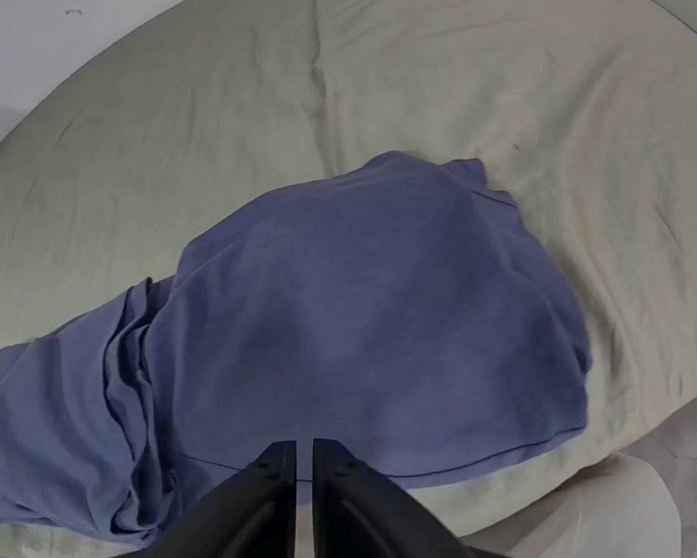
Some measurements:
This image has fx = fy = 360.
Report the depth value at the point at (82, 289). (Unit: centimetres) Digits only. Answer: 26.6
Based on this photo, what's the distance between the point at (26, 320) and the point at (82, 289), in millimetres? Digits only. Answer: 99
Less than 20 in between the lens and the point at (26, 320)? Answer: yes
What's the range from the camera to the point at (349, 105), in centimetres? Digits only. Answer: 28.6
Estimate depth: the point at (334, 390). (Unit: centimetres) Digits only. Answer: 15.8
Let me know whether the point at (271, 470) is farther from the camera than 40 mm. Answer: yes
